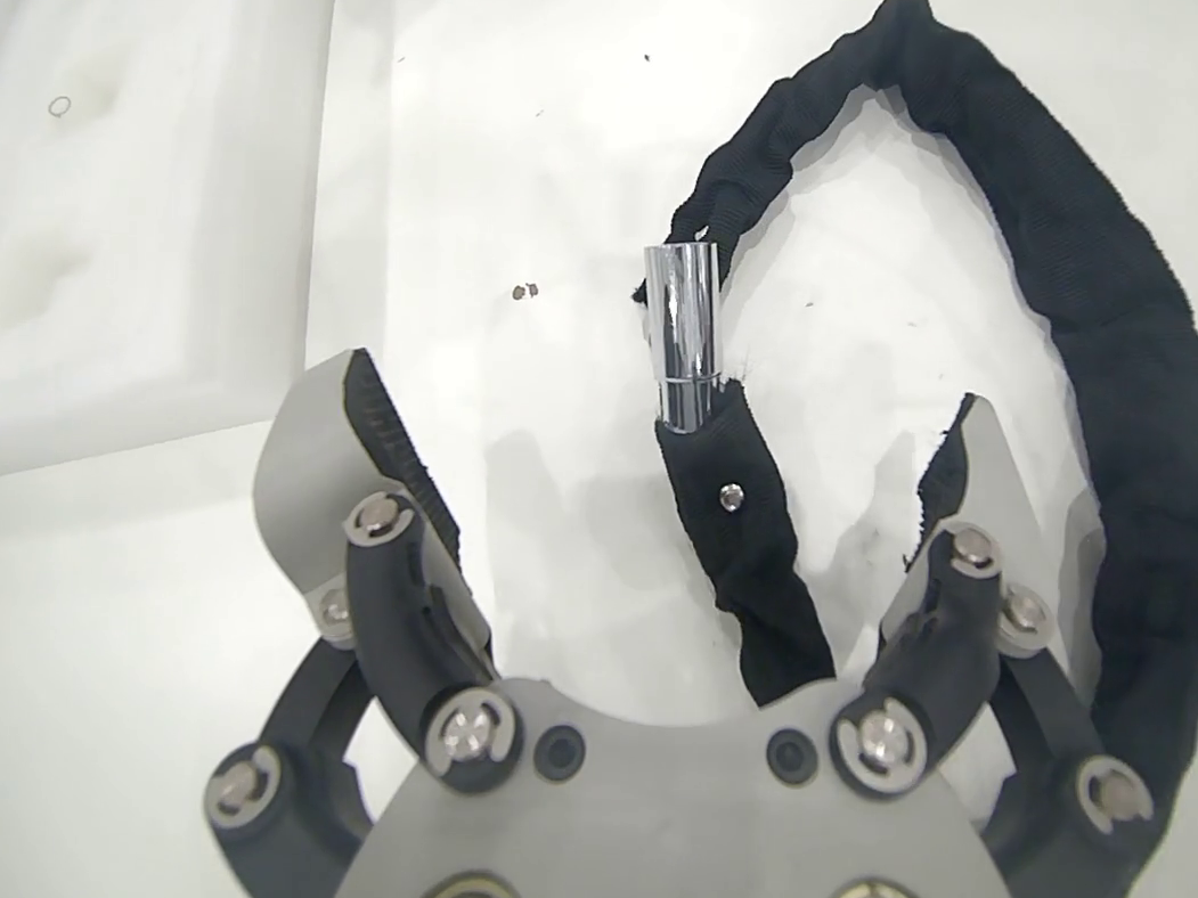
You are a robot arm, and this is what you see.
Is the chrome cylinder or is the white foam tray the farther one from the camera?

white foam tray

How broad is the chrome cylinder (cm)? Digits only.

1.8

The length of the chrome cylinder is what (cm)? Digits only.

4.8

At what distance from the camera does the lock appear (cm)? Digits only.

13.4

